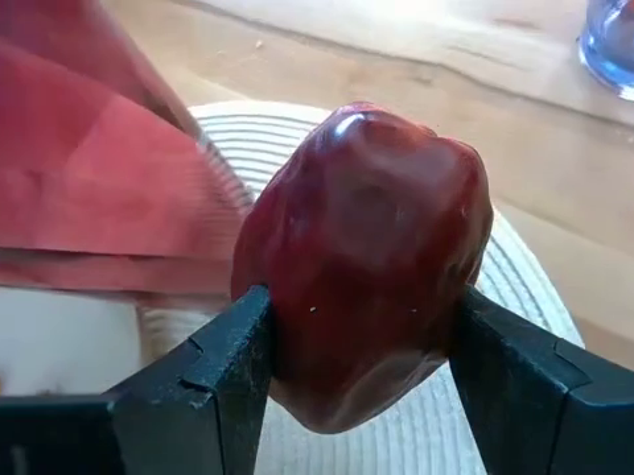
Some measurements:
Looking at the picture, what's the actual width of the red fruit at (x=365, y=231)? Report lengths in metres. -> 0.053 metres
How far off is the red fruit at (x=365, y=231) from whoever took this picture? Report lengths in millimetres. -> 84 millimetres
